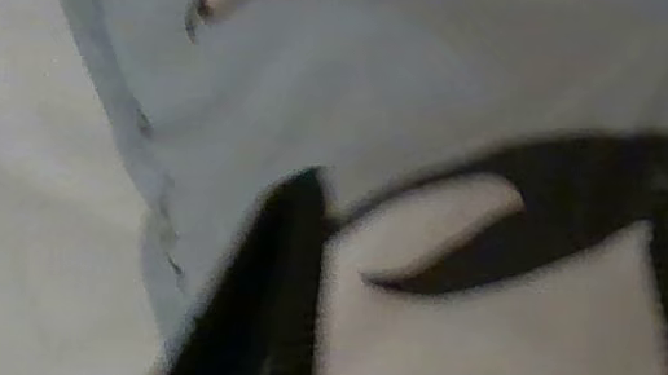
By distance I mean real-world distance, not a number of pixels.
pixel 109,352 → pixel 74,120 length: 10.2 cm.
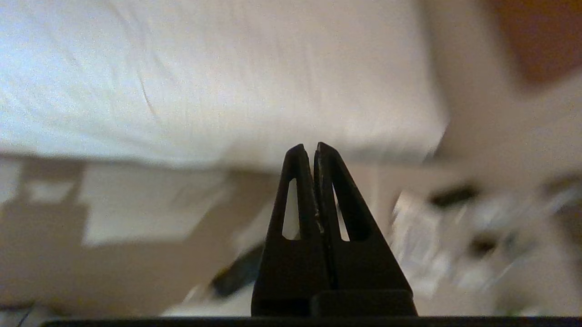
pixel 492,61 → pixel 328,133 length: 45.5 cm.
